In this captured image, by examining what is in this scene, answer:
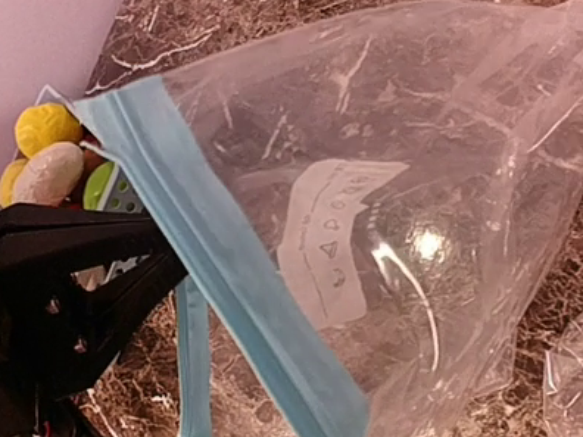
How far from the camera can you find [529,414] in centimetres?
21.9

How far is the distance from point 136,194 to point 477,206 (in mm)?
264

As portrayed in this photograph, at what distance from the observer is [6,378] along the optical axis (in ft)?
0.466

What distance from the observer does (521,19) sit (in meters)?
0.268

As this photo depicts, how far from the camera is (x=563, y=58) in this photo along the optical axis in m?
0.240

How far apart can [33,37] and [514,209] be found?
683mm

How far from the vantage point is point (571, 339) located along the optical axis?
0.706 feet

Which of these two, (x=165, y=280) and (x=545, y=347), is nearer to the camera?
(x=165, y=280)

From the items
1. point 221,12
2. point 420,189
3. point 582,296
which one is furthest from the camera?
point 221,12

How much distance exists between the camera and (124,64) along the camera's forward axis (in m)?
0.605

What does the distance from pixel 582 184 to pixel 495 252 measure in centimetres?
5.9

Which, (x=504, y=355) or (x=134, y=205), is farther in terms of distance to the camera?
(x=134, y=205)

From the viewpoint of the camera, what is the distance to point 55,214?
0.573 feet

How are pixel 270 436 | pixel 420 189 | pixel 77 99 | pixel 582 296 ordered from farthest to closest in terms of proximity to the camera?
pixel 77 99, pixel 270 436, pixel 420 189, pixel 582 296

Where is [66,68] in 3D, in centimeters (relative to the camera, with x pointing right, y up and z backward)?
(-33.7, 22.6, -68.5)

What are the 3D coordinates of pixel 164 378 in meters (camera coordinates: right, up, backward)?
(-0.110, -0.134, -0.405)

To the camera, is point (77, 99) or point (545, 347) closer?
point (545, 347)

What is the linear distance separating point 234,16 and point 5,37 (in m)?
0.380

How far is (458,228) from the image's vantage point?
0.244 meters

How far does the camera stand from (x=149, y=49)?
0.568 m

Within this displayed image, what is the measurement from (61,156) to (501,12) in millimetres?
364

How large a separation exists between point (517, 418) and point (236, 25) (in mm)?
409

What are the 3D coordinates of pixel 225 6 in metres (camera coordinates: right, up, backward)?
(-0.070, 0.216, -0.483)
